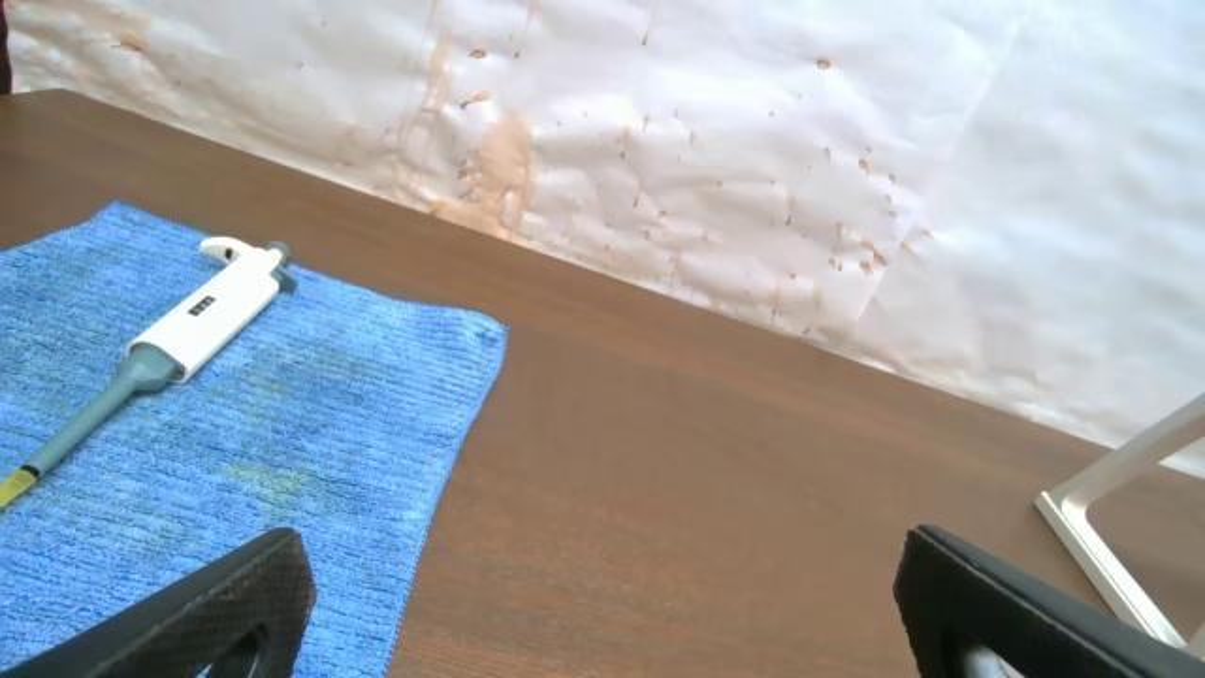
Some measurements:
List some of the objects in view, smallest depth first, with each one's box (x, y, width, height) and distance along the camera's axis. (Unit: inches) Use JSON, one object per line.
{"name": "white and gray pipette", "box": [0, 237, 296, 271], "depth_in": 13.0}
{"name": "blue towel", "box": [0, 203, 506, 475], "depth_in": 13.4}
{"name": "white plastic stand", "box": [1036, 396, 169, 263], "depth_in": 18.8}
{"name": "stained white paper sheet", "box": [9, 0, 1021, 341], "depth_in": 22.3}

